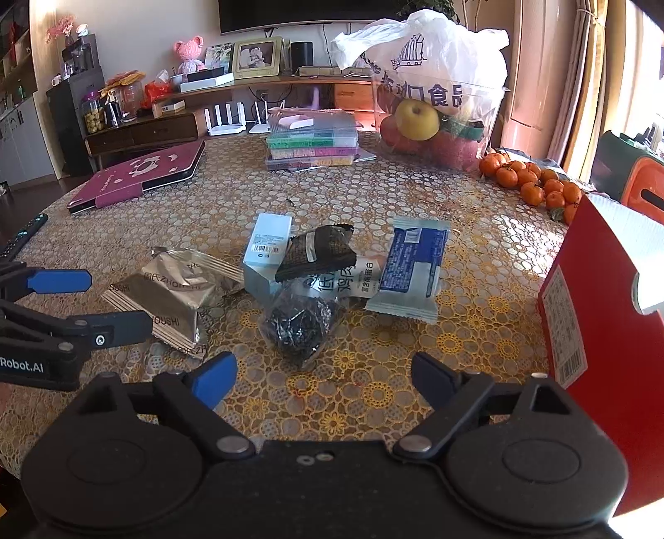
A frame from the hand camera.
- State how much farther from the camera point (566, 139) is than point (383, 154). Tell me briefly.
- The camera's distance to point (566, 139) is greater than its distance to point (383, 154) by 46.8 cm.
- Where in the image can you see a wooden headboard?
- This image doesn't seem to have a wooden headboard in it.
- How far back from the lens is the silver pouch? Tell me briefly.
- The silver pouch is at a depth of 20.2 cm.
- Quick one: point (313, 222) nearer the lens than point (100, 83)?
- yes
